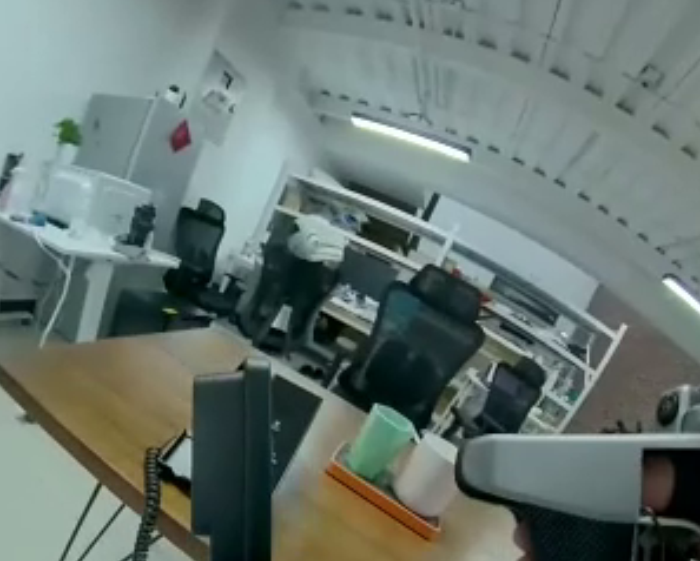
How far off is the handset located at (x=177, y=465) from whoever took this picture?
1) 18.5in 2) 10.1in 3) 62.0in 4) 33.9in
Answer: 2) 10.1in
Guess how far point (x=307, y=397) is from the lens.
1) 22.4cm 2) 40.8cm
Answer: 2) 40.8cm
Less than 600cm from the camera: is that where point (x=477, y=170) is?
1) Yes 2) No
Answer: 1) Yes
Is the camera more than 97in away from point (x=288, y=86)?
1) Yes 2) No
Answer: 1) Yes
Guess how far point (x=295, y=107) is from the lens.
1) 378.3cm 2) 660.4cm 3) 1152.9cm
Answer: 1) 378.3cm
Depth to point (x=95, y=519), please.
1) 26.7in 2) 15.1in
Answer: 1) 26.7in
